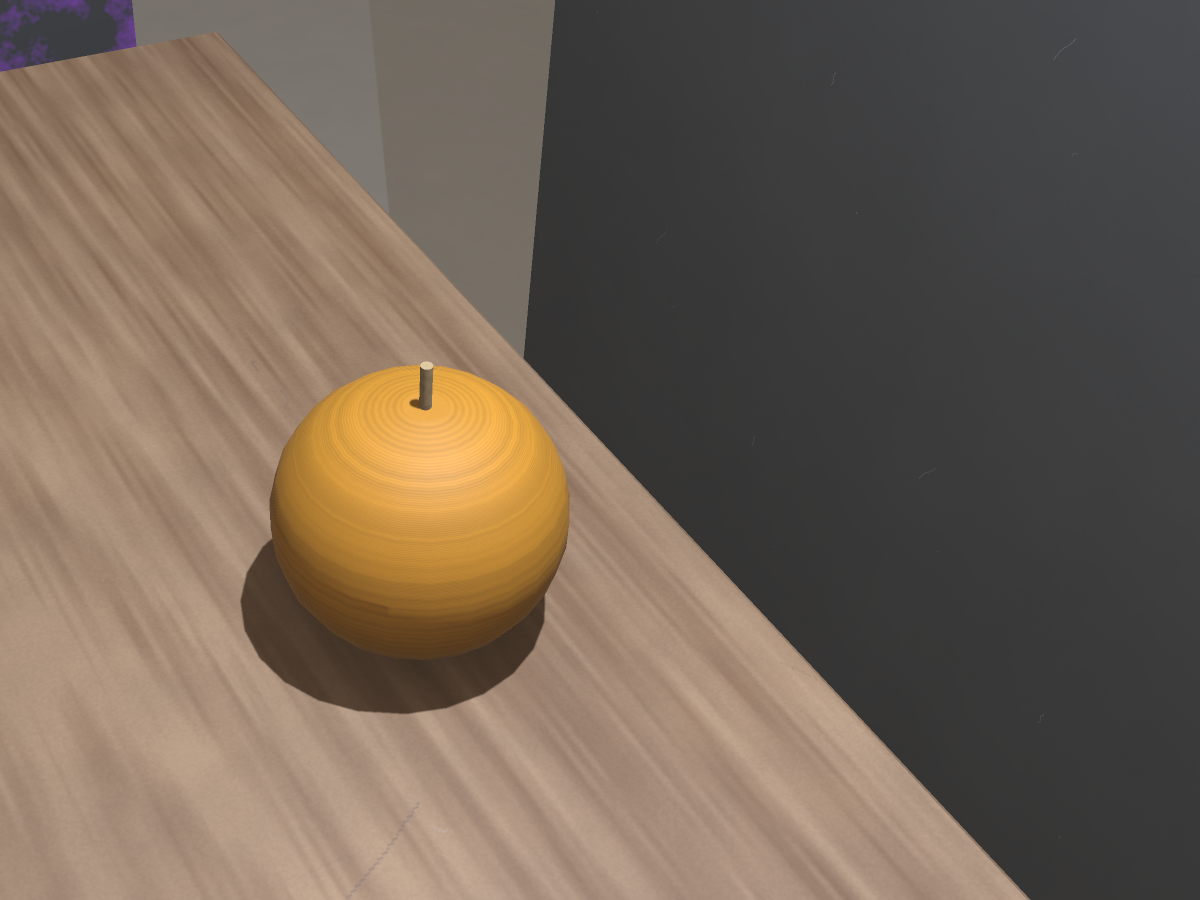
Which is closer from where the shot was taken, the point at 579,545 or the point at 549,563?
the point at 549,563

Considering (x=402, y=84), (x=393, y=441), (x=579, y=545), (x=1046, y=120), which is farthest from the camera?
(x=402, y=84)

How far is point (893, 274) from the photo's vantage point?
0.50m

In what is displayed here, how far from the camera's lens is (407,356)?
40.7 centimetres

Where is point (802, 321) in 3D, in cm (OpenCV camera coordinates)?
(7.1, -4.5, 54.6)

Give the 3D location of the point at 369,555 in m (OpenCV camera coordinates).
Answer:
(-0.044, 0.020, 0.294)

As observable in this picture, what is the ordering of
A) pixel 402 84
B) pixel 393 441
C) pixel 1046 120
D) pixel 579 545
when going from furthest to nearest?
pixel 402 84 → pixel 1046 120 → pixel 579 545 → pixel 393 441

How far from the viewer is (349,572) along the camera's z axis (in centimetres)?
29.6

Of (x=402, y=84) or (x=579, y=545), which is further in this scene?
(x=402, y=84)

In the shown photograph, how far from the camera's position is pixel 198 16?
2.25m

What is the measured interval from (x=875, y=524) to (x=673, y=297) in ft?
0.42

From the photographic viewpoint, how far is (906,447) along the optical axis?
51.9 centimetres

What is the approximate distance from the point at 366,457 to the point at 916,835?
132 millimetres

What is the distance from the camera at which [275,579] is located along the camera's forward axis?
1.125 ft

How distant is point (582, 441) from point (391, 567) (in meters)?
0.10

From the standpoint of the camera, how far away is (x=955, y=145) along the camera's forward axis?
0.46m

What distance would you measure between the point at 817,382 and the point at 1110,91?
0.17m

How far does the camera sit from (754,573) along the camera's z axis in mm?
622

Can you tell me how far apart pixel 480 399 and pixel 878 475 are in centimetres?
25.7

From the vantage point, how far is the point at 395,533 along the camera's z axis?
292 mm

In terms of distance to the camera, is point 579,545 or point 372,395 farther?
point 579,545

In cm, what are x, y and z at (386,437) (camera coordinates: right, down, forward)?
(-4.1, -0.2, 29.8)

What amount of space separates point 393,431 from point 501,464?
0.071 feet
